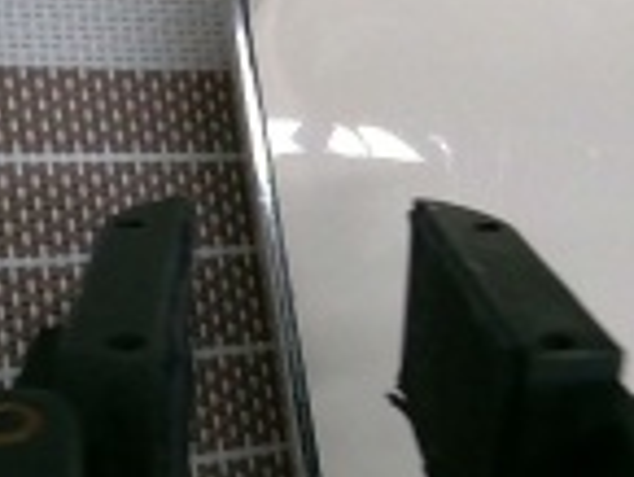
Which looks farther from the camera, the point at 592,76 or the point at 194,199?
the point at 592,76

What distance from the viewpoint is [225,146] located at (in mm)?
125

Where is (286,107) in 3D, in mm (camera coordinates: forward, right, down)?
(128, -4, -17)

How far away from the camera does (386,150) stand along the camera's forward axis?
133 mm

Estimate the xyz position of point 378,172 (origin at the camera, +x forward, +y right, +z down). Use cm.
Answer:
(13.2, 0.8, -0.9)

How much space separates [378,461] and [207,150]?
0.148 ft

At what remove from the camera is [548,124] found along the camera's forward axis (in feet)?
0.49

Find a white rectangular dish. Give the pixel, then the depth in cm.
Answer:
(627, 194), 15.4 cm

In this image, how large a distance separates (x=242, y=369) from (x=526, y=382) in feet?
0.16

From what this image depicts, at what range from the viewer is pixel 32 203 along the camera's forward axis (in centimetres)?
11.0

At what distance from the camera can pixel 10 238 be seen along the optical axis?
108mm

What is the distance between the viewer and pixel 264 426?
117 millimetres

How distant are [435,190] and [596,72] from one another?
0.133ft

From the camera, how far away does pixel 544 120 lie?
5.88 inches

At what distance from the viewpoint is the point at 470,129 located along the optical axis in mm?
141

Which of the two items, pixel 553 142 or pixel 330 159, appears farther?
pixel 553 142

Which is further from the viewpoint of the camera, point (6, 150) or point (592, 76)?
point (592, 76)

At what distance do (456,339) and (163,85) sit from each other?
0.181 feet
